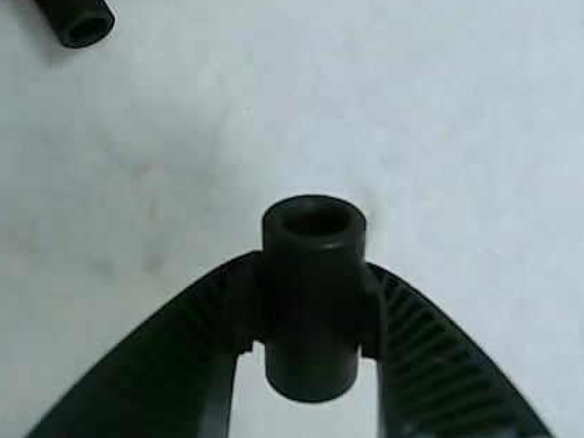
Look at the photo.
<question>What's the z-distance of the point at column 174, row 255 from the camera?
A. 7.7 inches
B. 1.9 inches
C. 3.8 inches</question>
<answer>A. 7.7 inches</answer>
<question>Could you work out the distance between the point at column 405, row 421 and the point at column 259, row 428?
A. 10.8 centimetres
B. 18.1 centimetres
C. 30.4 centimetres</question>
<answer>A. 10.8 centimetres</answer>
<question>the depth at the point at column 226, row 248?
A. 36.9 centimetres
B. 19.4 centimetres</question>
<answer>B. 19.4 centimetres</answer>
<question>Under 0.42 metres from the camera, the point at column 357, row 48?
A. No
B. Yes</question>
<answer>B. Yes</answer>
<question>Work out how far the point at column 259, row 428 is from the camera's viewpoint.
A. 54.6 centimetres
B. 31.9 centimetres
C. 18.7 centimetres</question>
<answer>C. 18.7 centimetres</answer>
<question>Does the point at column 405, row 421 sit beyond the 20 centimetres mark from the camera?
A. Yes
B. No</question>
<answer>B. No</answer>
